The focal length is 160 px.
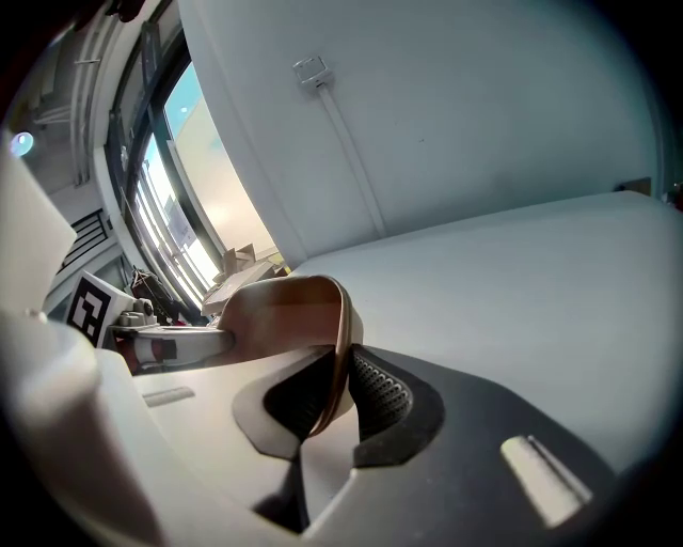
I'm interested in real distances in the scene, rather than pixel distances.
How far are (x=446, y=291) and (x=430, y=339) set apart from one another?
0.077 m

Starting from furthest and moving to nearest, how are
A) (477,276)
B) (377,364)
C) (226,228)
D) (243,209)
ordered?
(226,228)
(243,209)
(477,276)
(377,364)

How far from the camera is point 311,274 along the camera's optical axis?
44.3 cm

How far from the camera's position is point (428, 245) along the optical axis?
1.027 feet

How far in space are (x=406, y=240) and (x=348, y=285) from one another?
195 millimetres

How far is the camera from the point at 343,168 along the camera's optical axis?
0.396m

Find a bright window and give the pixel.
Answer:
[180, 203]

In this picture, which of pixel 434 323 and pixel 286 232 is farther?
pixel 286 232

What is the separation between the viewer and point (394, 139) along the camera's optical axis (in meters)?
0.324

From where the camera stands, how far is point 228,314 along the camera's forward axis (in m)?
0.165

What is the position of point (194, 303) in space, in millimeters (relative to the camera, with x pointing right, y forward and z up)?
(-2395, 2054, -524)

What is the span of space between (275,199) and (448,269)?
520 millimetres

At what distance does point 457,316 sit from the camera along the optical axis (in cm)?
15.1

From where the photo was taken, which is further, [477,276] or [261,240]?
[261,240]

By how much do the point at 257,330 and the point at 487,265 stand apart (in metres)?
0.321

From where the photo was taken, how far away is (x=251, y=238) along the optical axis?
3.423 feet

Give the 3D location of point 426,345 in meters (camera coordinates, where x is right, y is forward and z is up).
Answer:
(0.084, 0.142, -0.074)

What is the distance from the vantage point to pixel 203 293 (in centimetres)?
166.4
